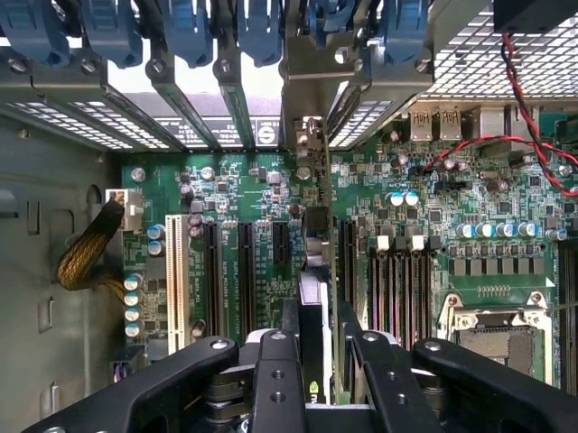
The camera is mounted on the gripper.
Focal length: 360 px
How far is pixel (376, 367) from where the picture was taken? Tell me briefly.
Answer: Approximately 9.1 cm.
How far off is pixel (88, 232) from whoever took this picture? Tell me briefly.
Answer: It's 15.0 cm away.
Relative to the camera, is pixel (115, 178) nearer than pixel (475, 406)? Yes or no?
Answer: No
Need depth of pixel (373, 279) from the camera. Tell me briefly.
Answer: 21.9 cm.
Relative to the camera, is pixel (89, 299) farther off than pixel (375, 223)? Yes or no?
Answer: No
